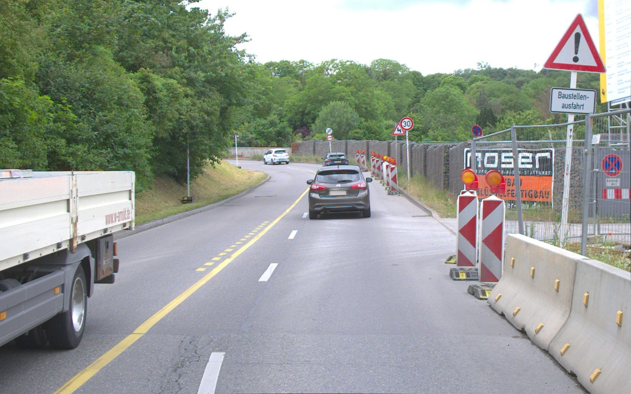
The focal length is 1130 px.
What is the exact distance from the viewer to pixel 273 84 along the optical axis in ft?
165

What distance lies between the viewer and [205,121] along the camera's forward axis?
42.4 m

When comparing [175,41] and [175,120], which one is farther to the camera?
[175,41]

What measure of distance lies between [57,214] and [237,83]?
39.5 metres

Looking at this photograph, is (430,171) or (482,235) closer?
(482,235)

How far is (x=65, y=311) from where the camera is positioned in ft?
29.4

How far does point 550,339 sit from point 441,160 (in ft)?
117

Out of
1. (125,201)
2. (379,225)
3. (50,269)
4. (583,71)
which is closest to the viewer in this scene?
(50,269)

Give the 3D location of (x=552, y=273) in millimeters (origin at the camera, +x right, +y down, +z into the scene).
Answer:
(2269, 761, 10696)

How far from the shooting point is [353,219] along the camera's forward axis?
31861 millimetres

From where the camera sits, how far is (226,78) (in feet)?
157

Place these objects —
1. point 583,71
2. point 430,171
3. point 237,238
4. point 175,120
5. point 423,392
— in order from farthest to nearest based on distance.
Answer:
1. point 430,171
2. point 175,120
3. point 237,238
4. point 583,71
5. point 423,392

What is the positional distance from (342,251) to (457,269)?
3.96 meters

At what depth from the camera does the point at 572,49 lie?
14.3 meters

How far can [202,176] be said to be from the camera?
5020 cm

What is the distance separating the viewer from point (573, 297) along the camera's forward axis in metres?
9.71

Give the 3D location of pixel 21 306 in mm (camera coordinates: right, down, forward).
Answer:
(-1995, 770, 7687)

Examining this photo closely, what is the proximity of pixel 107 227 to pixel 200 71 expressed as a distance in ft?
113

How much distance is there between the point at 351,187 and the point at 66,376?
2315 cm

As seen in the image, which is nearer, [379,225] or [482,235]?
[482,235]

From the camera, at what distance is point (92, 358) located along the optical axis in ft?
30.7

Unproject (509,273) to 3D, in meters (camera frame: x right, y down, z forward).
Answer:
(2.40, 0.98, 13.80)

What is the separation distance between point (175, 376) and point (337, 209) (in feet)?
75.7
